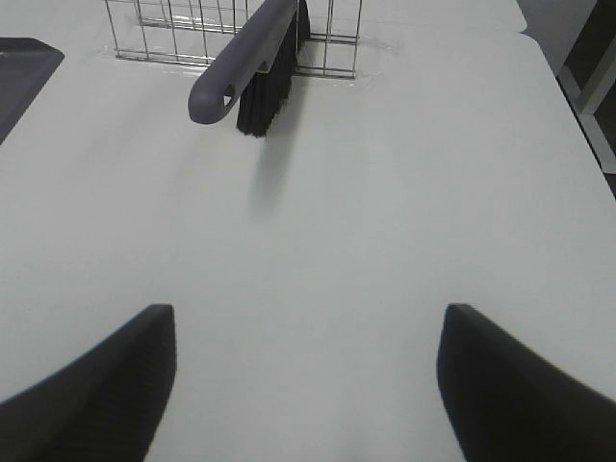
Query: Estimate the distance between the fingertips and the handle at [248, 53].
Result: 286 mm
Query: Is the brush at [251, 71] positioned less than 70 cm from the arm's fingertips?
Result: yep
